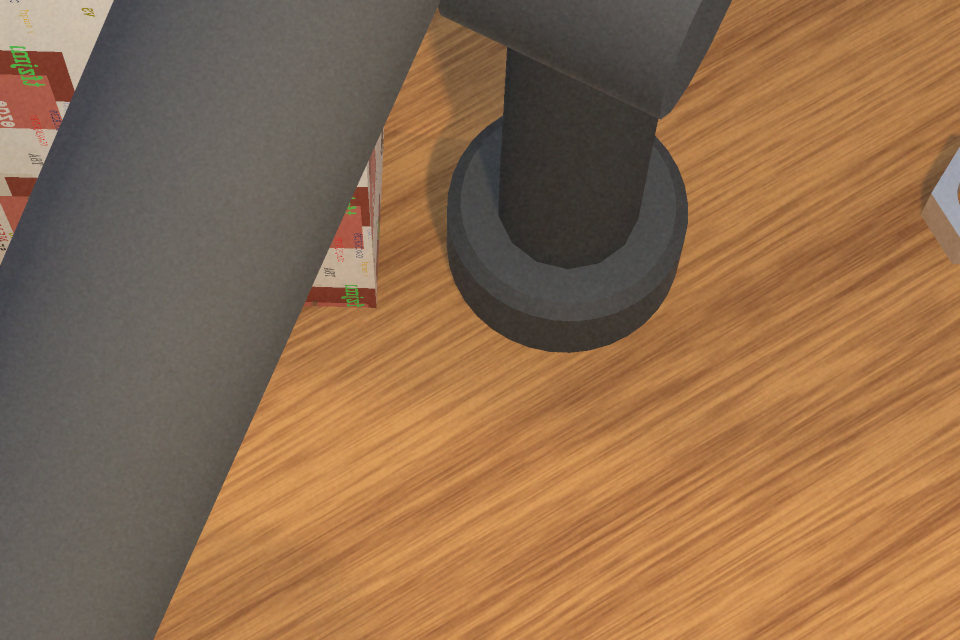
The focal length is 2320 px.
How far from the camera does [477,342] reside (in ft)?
2.33

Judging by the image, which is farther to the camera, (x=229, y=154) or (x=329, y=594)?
(x=329, y=594)

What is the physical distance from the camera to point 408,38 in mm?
320

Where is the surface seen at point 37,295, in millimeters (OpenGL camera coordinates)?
(-60, 3, -317)

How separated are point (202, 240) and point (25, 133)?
301 mm

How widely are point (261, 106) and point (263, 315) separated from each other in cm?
3.0

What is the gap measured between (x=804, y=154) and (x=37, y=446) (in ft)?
1.49

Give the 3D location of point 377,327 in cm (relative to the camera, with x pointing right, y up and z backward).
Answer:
(-3.1, -0.2, -71.0)

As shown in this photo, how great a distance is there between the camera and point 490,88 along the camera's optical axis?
73.9cm

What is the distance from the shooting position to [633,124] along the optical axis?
1.964 ft

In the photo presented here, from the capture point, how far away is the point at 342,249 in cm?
66.8

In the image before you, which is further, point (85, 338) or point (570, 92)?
point (570, 92)

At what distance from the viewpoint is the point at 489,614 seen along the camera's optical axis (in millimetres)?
679

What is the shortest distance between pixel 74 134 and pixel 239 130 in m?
0.03

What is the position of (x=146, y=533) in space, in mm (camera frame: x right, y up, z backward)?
(-46, -30, -323)

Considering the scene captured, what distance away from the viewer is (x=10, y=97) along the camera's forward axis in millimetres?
580

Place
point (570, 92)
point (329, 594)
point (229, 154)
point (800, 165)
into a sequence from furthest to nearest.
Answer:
point (800, 165) > point (329, 594) > point (570, 92) > point (229, 154)

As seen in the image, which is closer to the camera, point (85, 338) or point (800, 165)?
point (85, 338)

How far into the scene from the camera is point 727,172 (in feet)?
2.40

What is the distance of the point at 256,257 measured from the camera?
0.32 metres

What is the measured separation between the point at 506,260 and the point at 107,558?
36.8 centimetres

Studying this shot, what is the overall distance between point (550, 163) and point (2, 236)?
0.16 m

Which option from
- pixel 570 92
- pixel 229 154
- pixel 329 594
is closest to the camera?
pixel 229 154
